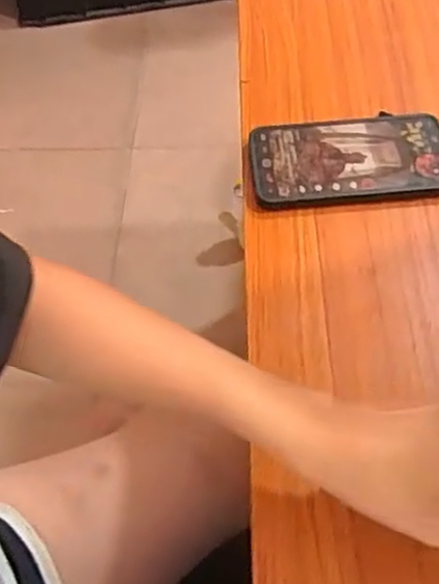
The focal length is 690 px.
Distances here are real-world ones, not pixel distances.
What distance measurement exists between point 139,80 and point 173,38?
13.7 cm

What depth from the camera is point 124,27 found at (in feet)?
5.411

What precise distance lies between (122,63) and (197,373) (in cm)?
138.6

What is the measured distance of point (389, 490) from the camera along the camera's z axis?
0.346 m

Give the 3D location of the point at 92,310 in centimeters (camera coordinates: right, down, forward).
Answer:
(-6.9, 0.7, 38.6)

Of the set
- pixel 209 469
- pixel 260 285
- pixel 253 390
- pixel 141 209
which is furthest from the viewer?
pixel 141 209

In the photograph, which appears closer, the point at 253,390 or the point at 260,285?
the point at 253,390

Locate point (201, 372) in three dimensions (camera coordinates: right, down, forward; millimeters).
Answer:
(-8, 40, 373)

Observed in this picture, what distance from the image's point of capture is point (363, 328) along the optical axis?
481 mm

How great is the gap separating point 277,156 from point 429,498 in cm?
29.7

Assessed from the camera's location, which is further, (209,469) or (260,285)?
(209,469)

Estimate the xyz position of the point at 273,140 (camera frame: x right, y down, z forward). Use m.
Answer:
(0.045, -0.127, 0.554)

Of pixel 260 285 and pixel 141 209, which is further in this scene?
pixel 141 209

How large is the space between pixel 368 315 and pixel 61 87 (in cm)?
131.0

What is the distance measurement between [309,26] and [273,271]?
290 mm

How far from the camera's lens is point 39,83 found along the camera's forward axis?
1.609 meters

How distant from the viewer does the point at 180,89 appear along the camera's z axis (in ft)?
4.940

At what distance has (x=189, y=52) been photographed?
61.32 inches

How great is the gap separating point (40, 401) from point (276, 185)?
0.684m

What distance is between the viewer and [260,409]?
1.201ft

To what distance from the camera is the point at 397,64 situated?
24.56 inches

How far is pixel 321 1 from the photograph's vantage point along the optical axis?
650 millimetres

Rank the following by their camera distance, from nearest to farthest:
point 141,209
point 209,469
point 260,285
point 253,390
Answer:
point 253,390, point 260,285, point 209,469, point 141,209
